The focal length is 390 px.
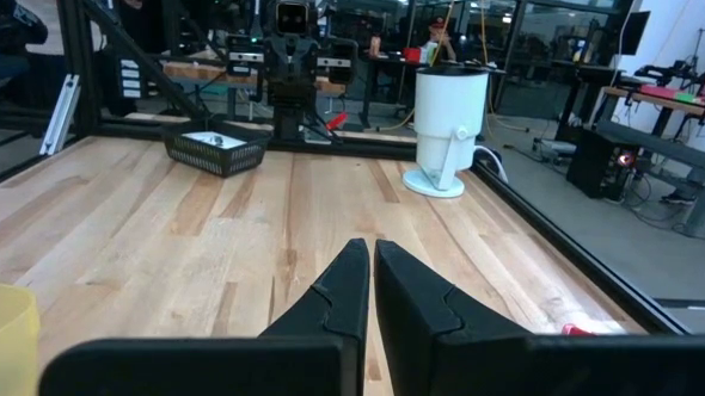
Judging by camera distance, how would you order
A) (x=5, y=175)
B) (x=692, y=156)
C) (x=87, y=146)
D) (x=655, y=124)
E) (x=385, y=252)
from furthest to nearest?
(x=655, y=124) → (x=692, y=156) → (x=87, y=146) → (x=5, y=175) → (x=385, y=252)

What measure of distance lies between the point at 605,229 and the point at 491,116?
276.2cm

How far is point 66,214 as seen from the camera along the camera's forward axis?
44.0cm

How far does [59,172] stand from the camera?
53.9 cm

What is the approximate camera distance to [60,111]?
24.33 inches

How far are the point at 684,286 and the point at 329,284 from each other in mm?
2751

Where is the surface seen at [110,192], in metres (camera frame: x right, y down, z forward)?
(-0.320, -0.007, 0.502)

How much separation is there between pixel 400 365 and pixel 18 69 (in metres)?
3.757

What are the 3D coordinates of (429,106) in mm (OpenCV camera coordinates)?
(116, -138, 589)

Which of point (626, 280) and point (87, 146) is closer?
point (626, 280)

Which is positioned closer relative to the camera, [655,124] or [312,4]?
[312,4]

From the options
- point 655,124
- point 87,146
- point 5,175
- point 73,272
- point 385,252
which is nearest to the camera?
point 385,252

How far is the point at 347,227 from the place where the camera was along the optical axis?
499mm

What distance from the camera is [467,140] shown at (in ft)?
1.947

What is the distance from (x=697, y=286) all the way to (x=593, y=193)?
1.169 metres

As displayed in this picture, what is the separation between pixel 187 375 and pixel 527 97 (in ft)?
17.982

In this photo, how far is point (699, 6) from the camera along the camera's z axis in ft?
14.846

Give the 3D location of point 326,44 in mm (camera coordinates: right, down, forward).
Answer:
(-38, -229, 575)

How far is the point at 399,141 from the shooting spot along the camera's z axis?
2.751ft

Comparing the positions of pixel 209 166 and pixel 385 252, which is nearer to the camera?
pixel 385 252

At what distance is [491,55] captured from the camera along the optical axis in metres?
4.706

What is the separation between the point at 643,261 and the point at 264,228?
261.2 cm

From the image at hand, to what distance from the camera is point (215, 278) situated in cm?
37.2
